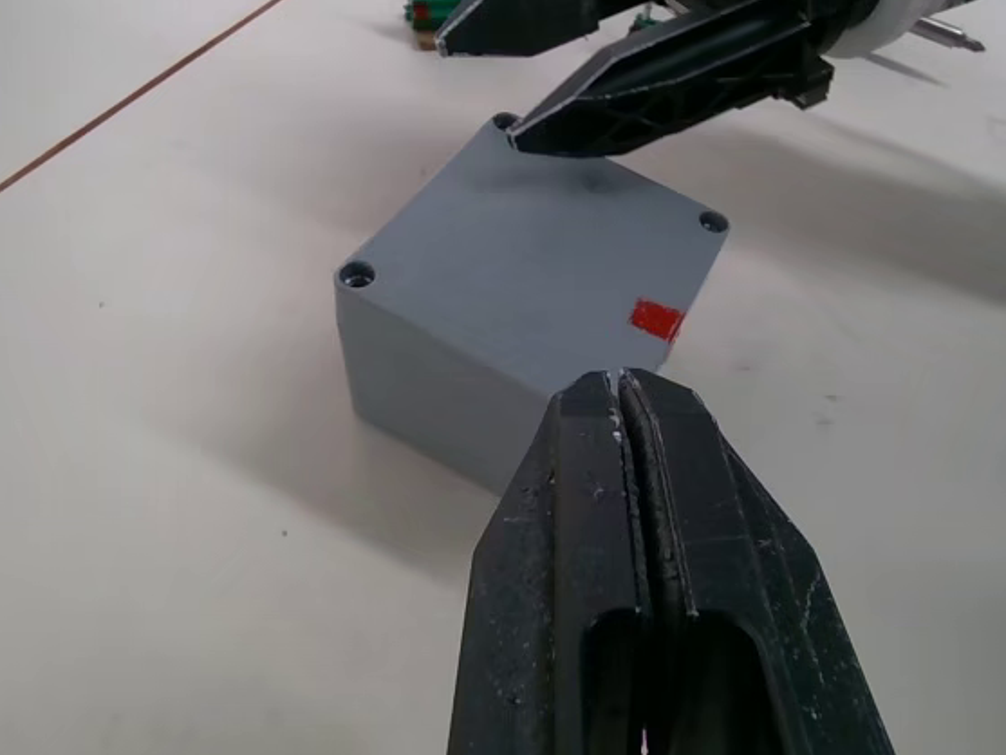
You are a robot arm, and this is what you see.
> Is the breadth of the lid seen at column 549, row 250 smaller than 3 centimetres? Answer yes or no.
No
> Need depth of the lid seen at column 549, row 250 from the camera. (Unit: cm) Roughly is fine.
17
